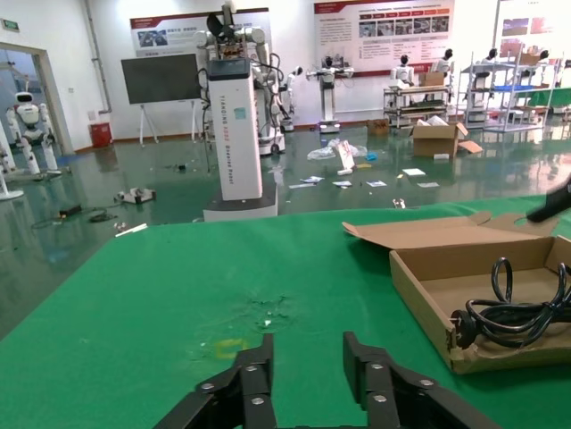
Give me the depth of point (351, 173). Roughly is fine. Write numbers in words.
three hundred eighty-eight centimetres
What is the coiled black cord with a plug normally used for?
Supplying electrical power to a device
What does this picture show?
A robot gripper reaches over a green-covered table with an open cardboard box holding a coiled black cable, in a large room with several robots in the background.
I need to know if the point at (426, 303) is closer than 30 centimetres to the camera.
no
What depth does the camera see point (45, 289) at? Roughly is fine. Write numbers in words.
two hundred twenty-one centimetres
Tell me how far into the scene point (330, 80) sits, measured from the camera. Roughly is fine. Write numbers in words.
five hundred ninety-four centimetres
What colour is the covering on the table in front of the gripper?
Green
